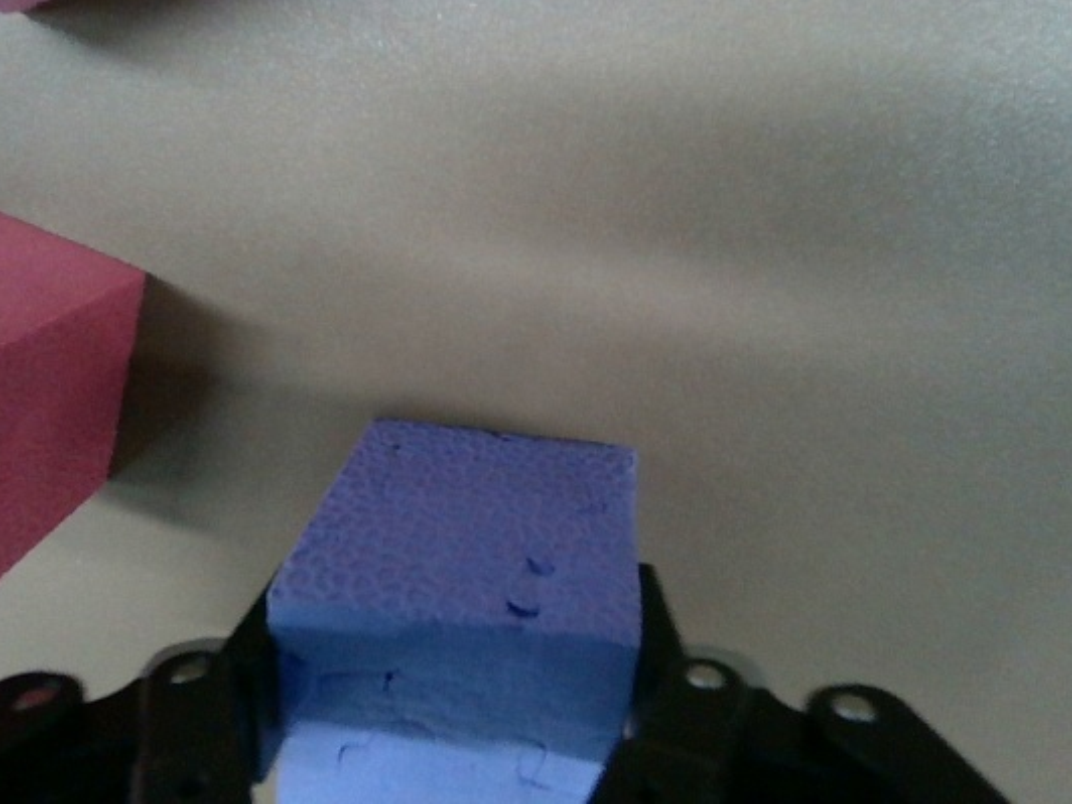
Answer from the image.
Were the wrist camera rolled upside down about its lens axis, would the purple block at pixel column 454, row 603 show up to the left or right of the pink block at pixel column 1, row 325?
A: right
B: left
B
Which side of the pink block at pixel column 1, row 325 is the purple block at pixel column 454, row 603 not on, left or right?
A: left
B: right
A
